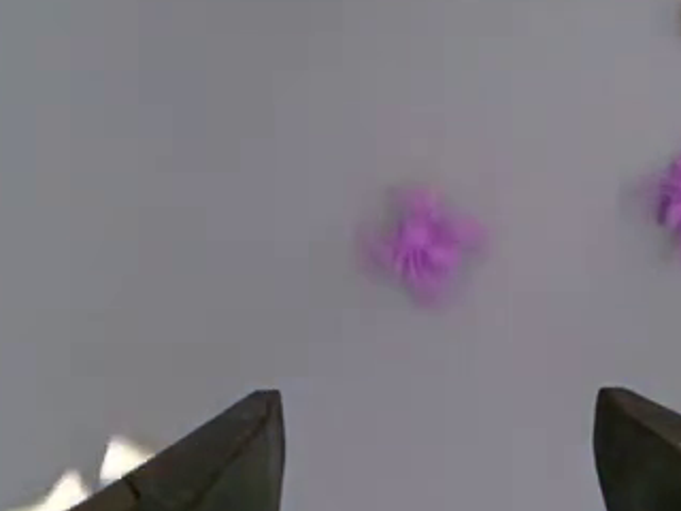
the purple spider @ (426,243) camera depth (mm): 180
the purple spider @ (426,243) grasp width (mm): 22
